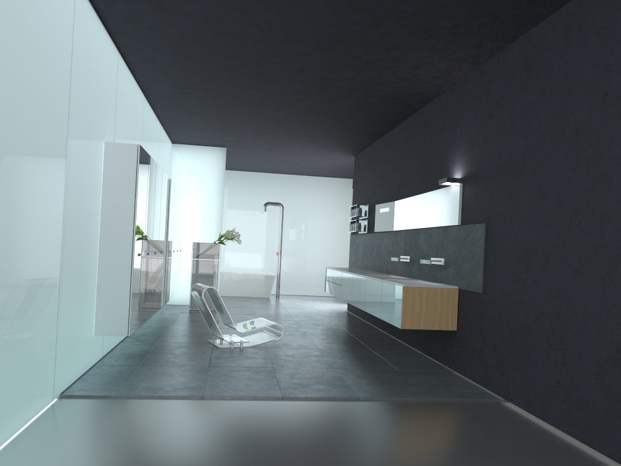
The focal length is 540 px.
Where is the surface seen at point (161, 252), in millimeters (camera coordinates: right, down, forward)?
(-2406, 129, 8688)

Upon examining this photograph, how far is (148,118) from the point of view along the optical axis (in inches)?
360

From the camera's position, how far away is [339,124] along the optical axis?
391 inches

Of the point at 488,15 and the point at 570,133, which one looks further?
the point at 488,15

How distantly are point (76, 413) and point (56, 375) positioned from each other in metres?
0.52

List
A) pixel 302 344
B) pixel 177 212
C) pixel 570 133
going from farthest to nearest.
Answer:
pixel 177 212
pixel 302 344
pixel 570 133

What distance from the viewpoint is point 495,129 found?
239 inches

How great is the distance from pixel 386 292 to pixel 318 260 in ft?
31.6

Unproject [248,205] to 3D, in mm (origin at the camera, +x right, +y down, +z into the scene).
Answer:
(-1924, -1217, 16642)

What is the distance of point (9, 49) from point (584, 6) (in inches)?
178

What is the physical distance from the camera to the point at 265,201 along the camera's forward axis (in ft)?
54.8

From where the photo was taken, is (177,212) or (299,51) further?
(177,212)

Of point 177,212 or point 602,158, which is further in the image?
point 177,212

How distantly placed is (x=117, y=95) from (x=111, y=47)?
25.3 inches

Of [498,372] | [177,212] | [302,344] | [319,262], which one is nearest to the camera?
[498,372]

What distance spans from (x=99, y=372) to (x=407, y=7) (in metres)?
4.92

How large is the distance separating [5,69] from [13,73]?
127 millimetres

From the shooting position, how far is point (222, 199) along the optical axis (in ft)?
41.8

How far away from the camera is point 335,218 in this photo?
17.0m

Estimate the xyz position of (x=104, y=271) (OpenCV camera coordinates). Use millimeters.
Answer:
(-2355, 306, 6151)

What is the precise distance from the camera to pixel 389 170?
1020 centimetres

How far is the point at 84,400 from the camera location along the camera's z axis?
4.89m

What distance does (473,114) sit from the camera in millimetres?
6666
